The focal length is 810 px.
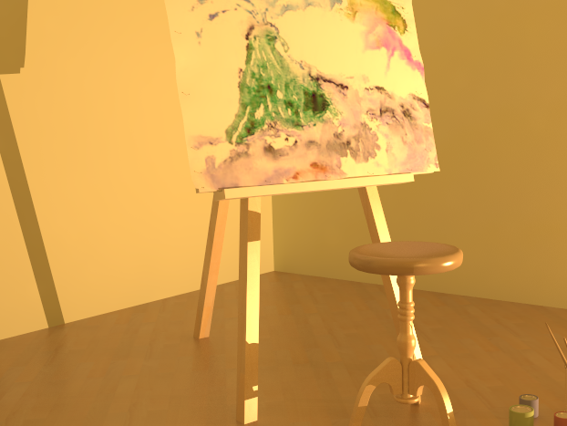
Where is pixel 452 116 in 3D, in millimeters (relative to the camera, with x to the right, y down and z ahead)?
(872, -499, 4130)

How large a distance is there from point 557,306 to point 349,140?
5.48ft

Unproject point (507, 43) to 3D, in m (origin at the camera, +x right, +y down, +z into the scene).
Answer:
(1.09, -0.83, 3.89)

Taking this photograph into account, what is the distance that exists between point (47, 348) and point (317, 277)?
5.81ft

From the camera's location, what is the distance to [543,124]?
150 inches

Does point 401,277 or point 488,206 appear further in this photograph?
point 488,206

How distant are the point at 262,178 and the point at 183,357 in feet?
3.41

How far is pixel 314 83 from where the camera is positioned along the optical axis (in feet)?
9.13

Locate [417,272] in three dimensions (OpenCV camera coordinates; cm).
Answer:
(38, 17, 227)

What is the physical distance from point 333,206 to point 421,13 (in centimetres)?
121

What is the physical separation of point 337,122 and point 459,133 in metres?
1.49

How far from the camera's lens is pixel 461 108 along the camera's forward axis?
409 centimetres

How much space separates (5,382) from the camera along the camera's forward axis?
3075mm

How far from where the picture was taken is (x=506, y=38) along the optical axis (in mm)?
3896

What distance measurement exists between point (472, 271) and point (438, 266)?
195 centimetres

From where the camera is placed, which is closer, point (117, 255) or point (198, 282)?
point (117, 255)

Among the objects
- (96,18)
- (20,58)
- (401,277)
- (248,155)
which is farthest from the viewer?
(96,18)

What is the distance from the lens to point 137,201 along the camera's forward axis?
4.22 metres

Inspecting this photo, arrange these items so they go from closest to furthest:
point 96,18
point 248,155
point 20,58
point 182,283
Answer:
point 248,155 < point 20,58 < point 96,18 < point 182,283

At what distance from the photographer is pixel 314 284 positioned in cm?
462

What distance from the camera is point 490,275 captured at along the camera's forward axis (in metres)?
4.09

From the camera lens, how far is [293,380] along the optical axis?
295 cm

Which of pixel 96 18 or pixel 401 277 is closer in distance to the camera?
pixel 401 277
